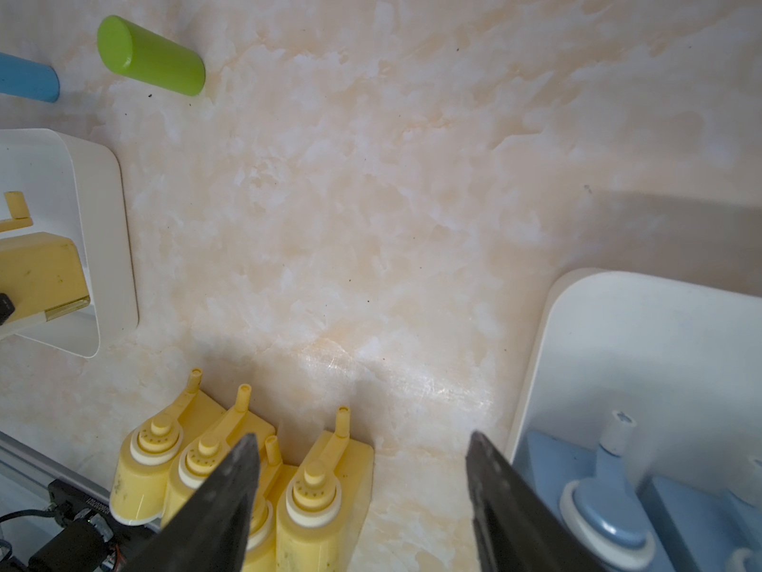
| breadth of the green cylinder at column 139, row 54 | 30mm. |
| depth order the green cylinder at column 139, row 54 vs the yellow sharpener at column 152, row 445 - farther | The yellow sharpener. |
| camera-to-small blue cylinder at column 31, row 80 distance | 274mm. |
